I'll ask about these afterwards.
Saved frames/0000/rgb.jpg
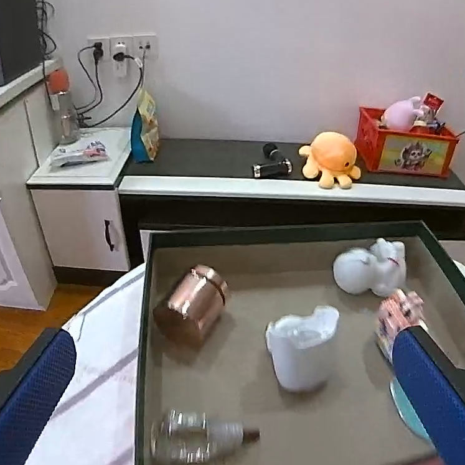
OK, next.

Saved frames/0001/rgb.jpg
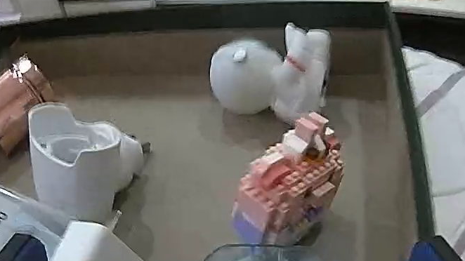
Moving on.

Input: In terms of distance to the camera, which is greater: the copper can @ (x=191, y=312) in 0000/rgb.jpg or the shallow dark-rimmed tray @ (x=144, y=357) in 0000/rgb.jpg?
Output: The copper can.
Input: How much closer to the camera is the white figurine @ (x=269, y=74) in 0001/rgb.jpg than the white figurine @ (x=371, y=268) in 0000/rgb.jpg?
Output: 10.0 cm.
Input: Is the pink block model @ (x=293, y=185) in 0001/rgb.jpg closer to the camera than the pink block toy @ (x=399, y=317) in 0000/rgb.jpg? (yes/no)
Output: Yes.
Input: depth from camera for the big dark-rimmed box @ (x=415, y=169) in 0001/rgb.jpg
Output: ~16.3 cm.
